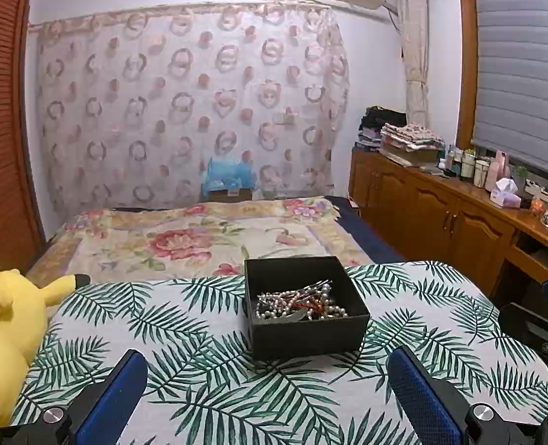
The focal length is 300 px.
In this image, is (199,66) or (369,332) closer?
(369,332)

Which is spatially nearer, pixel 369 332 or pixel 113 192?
pixel 369 332

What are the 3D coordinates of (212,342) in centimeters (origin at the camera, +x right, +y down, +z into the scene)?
(-7.2, 13.9, 32.7)

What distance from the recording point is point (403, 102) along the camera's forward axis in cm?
221.6

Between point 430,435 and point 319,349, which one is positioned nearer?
point 430,435

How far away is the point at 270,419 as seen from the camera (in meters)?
0.24

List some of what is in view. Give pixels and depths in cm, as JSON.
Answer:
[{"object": "tablecloth", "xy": [230, 422], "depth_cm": 23.1}, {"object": "box", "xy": [308, 336], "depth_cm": 29.8}]

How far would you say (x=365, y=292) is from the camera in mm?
430

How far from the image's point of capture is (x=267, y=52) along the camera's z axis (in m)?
1.94

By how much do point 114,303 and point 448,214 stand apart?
1.55m

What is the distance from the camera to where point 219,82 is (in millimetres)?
1952

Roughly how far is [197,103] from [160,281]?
1.83 metres

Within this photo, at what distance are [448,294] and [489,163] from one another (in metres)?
1.44

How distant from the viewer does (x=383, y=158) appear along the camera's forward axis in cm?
197.1

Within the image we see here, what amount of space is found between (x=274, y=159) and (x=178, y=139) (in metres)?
0.72

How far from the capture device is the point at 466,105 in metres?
1.61

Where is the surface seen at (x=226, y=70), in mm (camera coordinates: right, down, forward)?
(-329, -1089, 1931)

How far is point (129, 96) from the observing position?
1.80 metres
